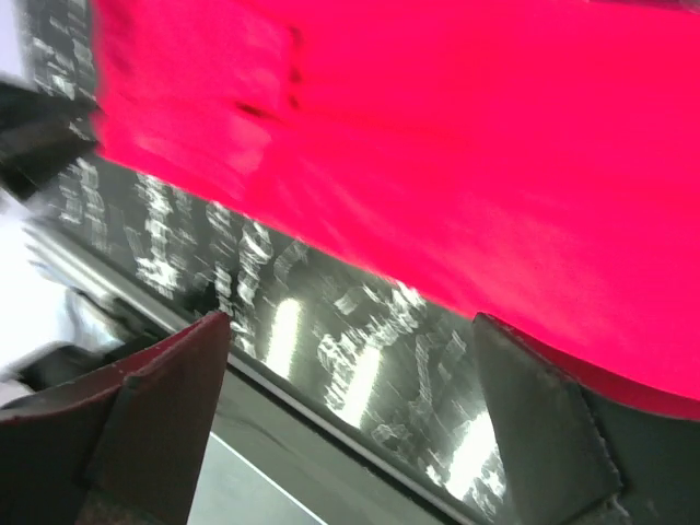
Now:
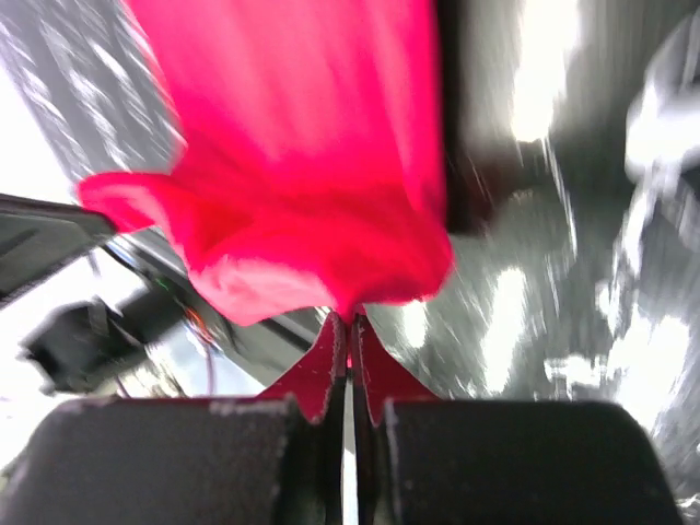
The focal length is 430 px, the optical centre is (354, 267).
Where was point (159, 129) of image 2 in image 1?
[235, 235]
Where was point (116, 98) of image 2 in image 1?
[195, 198]
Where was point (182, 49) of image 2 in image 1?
[314, 219]
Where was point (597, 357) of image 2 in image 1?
hidden
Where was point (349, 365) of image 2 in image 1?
on the gripper
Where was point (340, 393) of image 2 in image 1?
on the gripper
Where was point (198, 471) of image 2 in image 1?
on the gripper
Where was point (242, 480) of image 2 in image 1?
on the gripper
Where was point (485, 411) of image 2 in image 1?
on the gripper
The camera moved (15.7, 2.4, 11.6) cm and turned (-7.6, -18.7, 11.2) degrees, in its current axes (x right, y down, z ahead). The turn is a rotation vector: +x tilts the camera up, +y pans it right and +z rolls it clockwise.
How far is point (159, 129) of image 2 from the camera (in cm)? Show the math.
Same point in image 1: (235, 235)
Lens distortion: small
Corrected for the turn = (235, 235) rotated by (7.6, 18.7, -11.2) degrees = (367, 189)
Parallax in x = 367 - 159 = 208 px
Pixels from centre = 367 - 354 = 13 px
Depth = (focal length · move right - pixels from centre · move ahead) / parallax = (430 · 15.7 - 13 · 11.6) / 208 = (6751 - 150.8) / 208 = 6600.2 / 208 = 31.7 cm
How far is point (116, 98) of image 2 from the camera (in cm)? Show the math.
Same point in image 1: (195, 198)
Lens distortion: small
Corrected for the turn = (195, 198) rotated by (7.6, 18.7, -11.2) degrees = (324, 162)
Parallax in x = 324 - 116 = 208 px
Pixels from centre = 324 - 354 = -30 px
Depth = (focal length · move right - pixels from centre · move ahead) / parallax = (430 · 15.7 - (-30) · 11.6) / 208 = (6751 - (-348)) / 208 = 7099 / 208 = 34.1 cm
